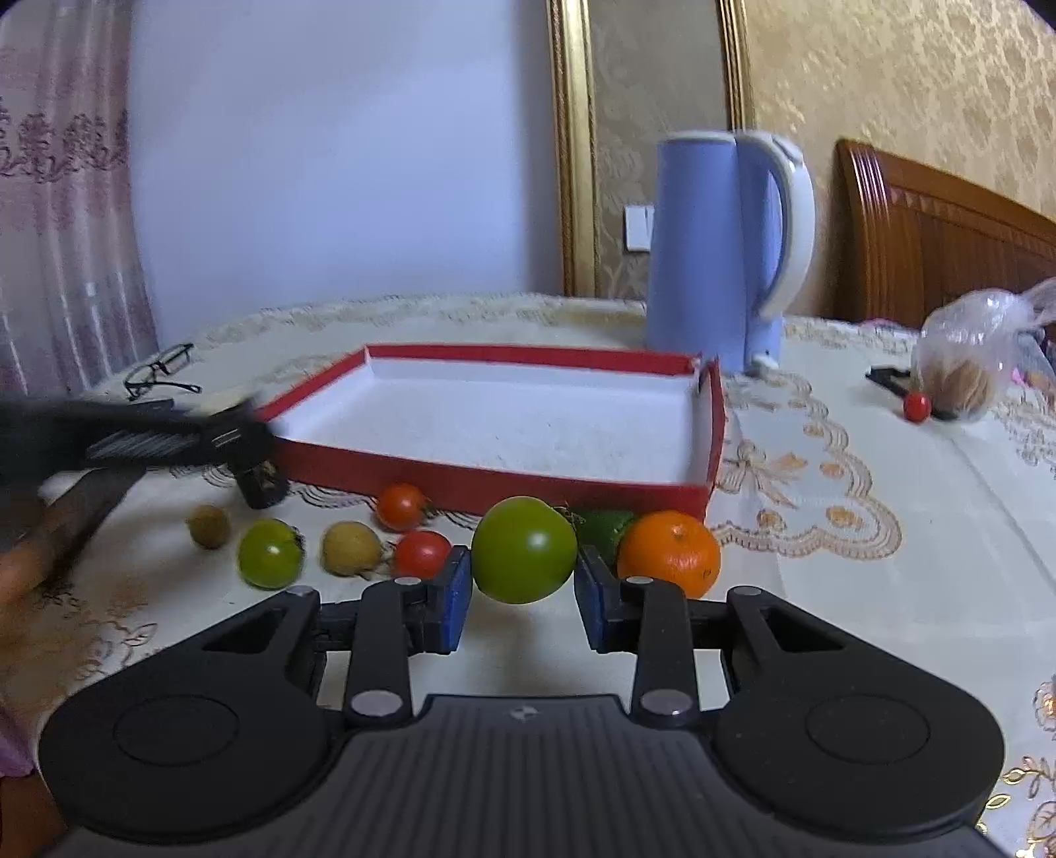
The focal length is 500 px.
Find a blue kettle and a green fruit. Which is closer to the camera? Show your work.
Blue kettle: at (731, 251), depth ≈ 39.1 cm
Green fruit: at (522, 555), depth ≈ 13.1 cm
Compare the depths: 13.1 < 39.1
Answer: green fruit
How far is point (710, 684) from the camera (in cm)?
14.9
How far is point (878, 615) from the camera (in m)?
0.172
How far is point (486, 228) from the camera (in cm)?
101.0
